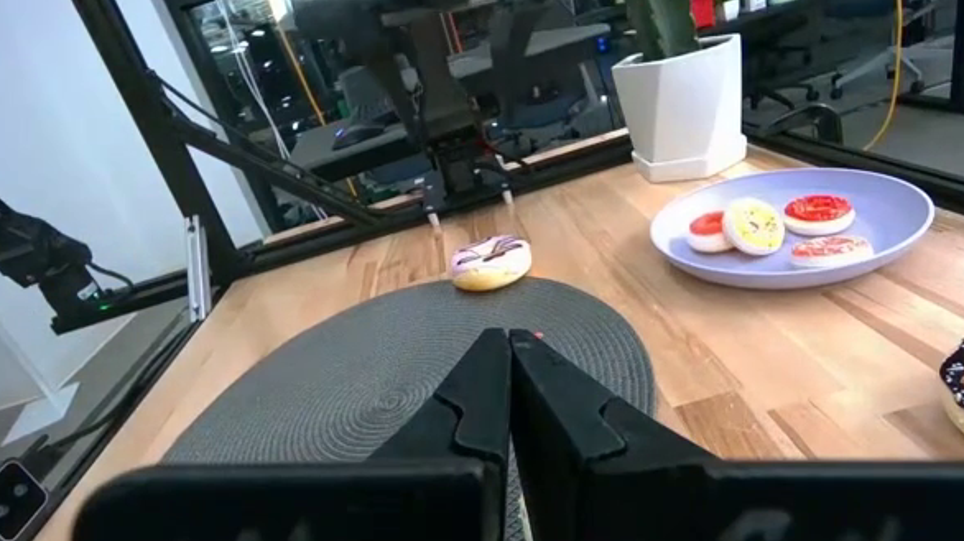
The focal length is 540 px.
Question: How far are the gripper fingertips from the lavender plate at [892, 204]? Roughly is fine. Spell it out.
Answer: forty-five centimetres

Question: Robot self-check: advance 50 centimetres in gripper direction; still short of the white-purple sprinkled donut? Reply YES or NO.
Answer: NO

